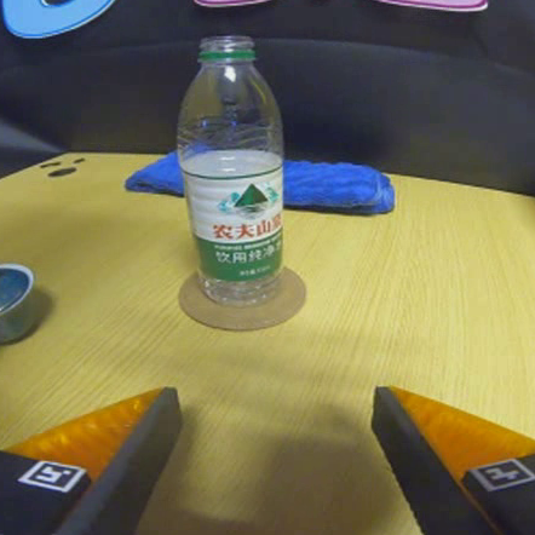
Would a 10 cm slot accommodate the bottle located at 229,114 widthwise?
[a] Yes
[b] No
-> a
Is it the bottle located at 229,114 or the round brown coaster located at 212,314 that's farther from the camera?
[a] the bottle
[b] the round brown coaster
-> b
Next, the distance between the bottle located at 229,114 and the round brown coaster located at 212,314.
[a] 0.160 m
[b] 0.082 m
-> a
